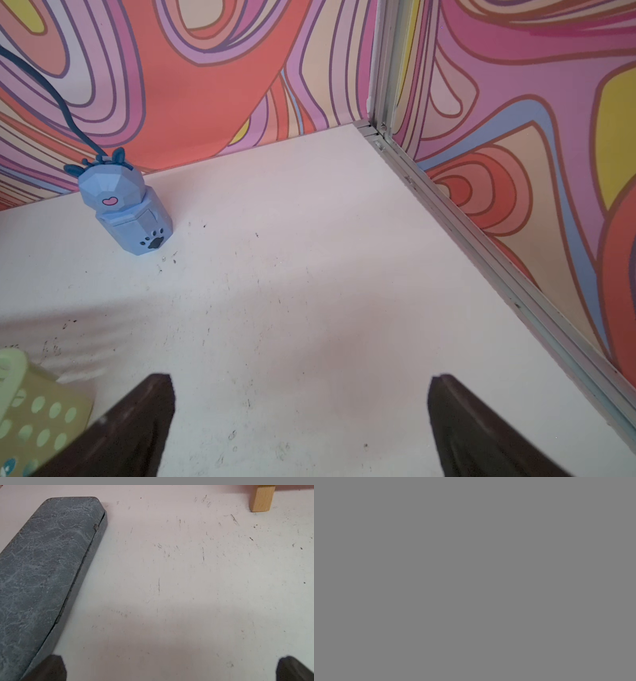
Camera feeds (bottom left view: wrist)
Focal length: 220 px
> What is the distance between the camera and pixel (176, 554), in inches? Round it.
8 in
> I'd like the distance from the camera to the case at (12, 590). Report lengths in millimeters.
173 mm
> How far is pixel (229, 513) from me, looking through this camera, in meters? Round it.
0.23 m
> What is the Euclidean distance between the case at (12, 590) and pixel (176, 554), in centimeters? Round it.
14 cm
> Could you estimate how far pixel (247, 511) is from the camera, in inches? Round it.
9 in
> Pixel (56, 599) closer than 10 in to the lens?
yes
